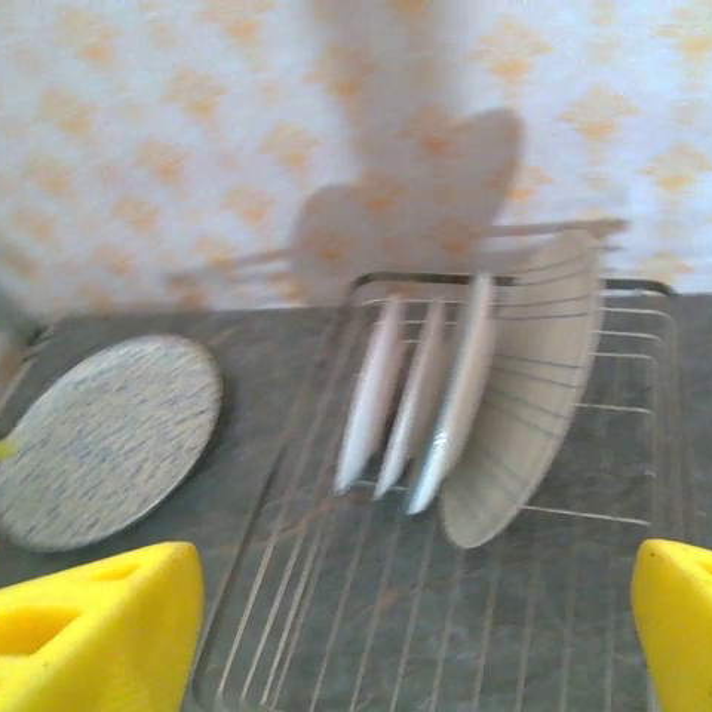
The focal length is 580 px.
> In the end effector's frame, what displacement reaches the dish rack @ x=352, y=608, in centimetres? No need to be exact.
left by 5, down by 34, forward by 28
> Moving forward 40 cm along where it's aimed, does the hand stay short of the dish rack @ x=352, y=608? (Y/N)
N
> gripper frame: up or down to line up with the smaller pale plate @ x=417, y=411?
down
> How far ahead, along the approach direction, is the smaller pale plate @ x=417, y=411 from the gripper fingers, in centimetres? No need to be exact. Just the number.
29
